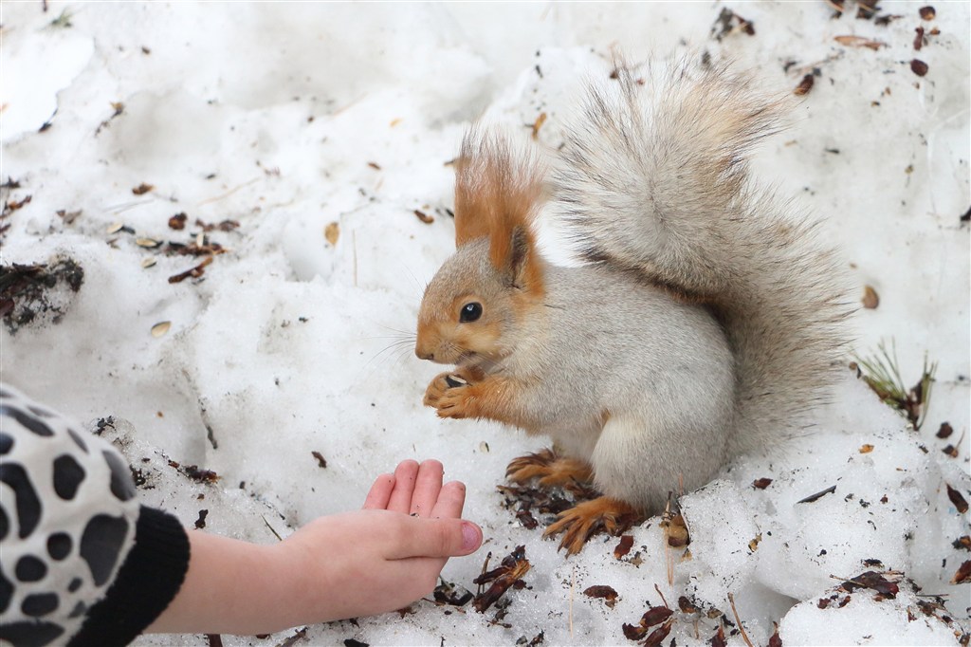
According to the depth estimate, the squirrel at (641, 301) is 49.3 centimeters from the camera.
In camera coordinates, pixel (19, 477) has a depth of 34.8 centimeters.
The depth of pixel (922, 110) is 62.3 centimeters.
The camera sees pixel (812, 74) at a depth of 63.8 centimeters.
